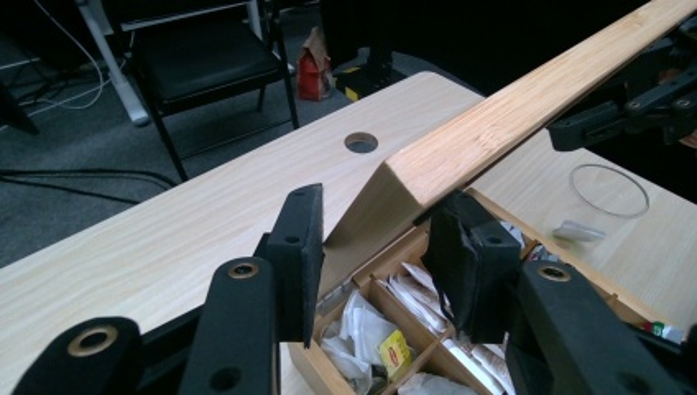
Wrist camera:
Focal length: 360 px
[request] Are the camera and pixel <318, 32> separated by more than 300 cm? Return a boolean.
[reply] False
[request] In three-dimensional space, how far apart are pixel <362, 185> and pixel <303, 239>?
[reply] Around 39.3 cm
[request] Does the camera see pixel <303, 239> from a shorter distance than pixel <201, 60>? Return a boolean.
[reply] True
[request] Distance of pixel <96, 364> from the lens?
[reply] Around 5.1 cm
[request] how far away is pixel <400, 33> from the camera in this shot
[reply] Around 161.3 cm
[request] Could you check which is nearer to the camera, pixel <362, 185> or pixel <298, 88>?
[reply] Pixel <362, 185>
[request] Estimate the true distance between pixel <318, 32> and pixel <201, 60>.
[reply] Around 63.5 cm
